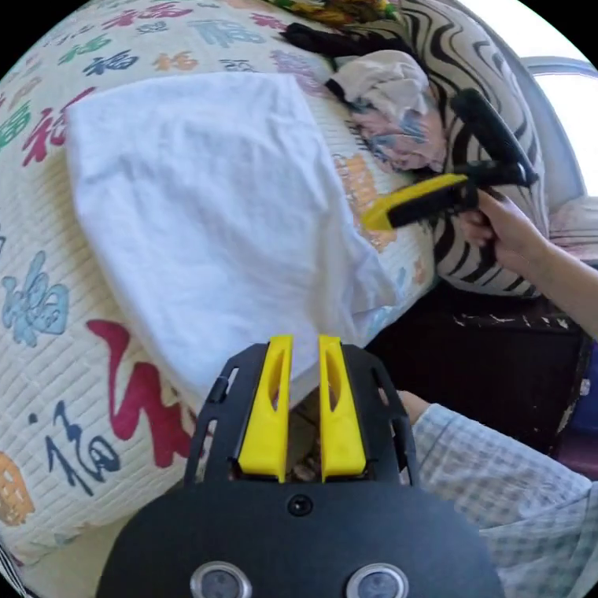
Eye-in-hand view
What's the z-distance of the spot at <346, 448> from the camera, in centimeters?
approximately 5.9 cm
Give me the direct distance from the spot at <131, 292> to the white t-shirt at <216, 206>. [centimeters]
approximately 11.9 cm
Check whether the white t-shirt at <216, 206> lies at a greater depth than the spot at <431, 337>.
nope
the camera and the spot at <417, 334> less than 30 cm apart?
nope
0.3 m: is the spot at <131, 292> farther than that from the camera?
nope
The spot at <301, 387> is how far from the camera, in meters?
approximately 0.275 m
